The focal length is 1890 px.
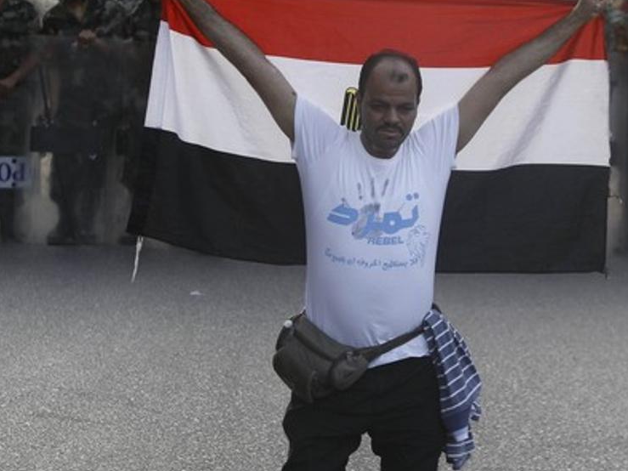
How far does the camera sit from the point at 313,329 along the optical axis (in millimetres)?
5814

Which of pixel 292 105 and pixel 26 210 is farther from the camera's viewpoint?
pixel 26 210

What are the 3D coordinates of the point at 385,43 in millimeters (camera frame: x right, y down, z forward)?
(257, -690, 6809)

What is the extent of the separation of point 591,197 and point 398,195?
1.53 meters

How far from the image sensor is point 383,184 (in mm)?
5737

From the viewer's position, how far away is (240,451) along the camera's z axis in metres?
6.77

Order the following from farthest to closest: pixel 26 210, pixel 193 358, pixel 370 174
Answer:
pixel 26 210 → pixel 193 358 → pixel 370 174

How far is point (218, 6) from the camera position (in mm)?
6756

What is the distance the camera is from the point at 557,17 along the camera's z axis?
691 centimetres

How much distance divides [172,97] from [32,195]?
583 cm

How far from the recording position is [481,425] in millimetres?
7280

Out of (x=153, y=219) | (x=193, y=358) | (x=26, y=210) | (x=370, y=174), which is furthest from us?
(x=26, y=210)

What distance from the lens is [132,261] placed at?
11.6 m

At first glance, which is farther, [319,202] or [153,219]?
[153,219]

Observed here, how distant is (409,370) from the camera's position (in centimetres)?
575

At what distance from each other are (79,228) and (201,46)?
5783 mm

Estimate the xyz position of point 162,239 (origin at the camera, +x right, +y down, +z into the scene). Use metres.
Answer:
(-0.55, 0.01, 6.87)

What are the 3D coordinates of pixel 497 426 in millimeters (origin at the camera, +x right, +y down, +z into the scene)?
(707, 735, 7290)

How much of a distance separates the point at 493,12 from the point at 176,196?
4.43ft

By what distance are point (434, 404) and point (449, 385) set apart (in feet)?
0.26

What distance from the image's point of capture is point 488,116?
6.50 metres

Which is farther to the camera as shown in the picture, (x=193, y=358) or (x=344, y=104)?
(x=193, y=358)

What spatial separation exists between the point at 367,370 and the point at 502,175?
59.7 inches
